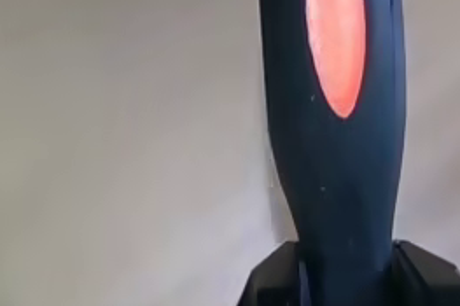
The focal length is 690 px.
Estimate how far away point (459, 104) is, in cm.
16.1
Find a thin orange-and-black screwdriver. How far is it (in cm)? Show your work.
Location: (331, 88)
Opposite edges: (280, 181), (399, 174)
Span in pixels = √((399 − 280)² + (181 − 174)²) = 119 px
Real span ≈ 2.1 cm
Depth = focal length × real span ÷ span in pixels = 690 × 2.1 ÷ 119 = 12.2 cm
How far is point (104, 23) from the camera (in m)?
0.168
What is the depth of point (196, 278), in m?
0.156
